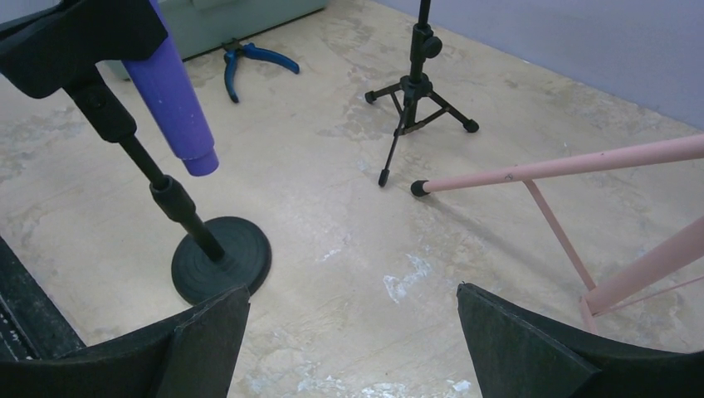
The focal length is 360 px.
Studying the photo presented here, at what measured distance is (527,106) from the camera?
537mm

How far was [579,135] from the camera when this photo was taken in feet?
1.647

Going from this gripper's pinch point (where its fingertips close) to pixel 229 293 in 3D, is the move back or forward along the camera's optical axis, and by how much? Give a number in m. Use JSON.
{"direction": "back", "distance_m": 0.023}

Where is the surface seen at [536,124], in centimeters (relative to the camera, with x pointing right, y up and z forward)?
(25.7, 11.3, 51.6)

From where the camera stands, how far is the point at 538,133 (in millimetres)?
507

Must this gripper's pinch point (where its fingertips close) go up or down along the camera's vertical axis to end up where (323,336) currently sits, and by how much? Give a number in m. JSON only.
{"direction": "down", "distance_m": 0.098}

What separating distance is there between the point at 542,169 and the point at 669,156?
0.082 m

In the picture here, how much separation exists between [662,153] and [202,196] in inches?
17.95

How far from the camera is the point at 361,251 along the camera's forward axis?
41.3cm

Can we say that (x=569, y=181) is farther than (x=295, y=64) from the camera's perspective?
No

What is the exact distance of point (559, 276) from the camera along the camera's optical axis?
1.279ft

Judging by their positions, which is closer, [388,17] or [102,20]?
[102,20]

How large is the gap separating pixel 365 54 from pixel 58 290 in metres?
0.542

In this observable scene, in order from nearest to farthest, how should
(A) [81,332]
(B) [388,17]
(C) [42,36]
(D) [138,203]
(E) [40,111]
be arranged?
1. (C) [42,36]
2. (A) [81,332]
3. (D) [138,203]
4. (E) [40,111]
5. (B) [388,17]

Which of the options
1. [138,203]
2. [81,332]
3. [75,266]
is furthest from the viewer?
[138,203]

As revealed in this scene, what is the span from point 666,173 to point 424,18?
1.239ft

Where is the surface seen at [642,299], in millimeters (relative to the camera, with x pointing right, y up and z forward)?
(298, -101, 374)

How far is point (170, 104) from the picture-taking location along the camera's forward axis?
0.729 ft

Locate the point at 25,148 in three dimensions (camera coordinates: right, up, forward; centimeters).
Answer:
(-48.4, 8.1, 51.7)

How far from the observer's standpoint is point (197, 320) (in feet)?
0.317

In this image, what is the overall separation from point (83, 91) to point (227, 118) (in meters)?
0.363

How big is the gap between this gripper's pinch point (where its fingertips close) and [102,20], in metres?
0.180

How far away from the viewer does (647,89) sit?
0.515 metres

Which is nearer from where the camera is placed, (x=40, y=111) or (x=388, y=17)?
(x=40, y=111)

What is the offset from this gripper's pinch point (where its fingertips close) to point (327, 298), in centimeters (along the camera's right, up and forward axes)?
(-3.1, -6.6, 23.8)

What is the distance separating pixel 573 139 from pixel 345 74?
355mm

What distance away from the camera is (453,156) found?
48.8 cm
